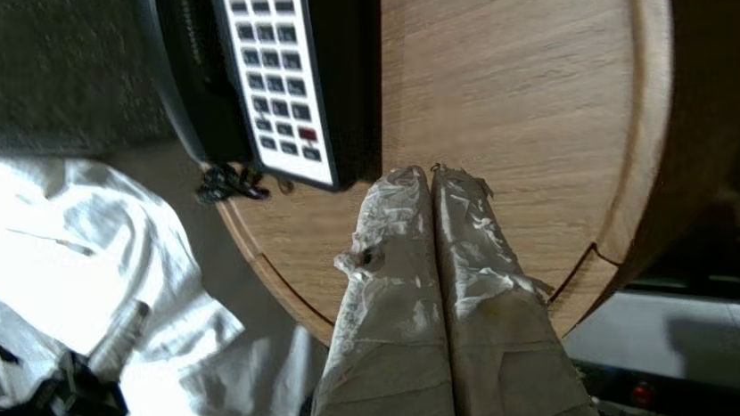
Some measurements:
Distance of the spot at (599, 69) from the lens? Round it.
approx. 0.24m
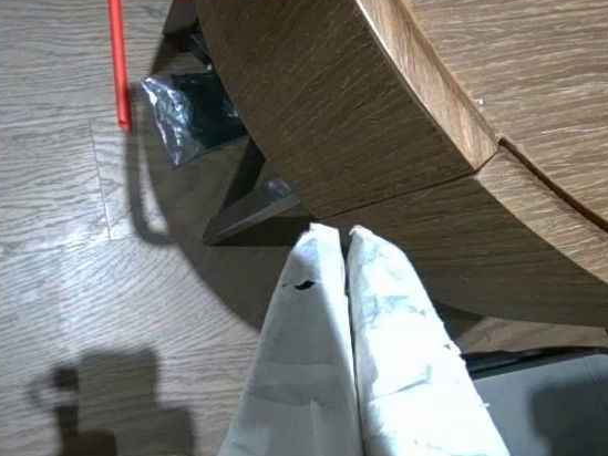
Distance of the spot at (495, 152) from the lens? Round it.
approx. 0.23m
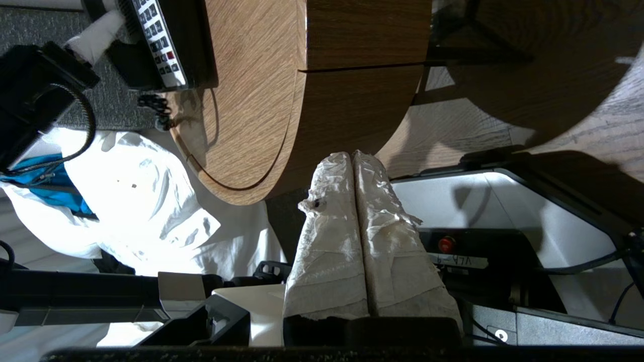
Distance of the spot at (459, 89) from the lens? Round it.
approx. 0.77m
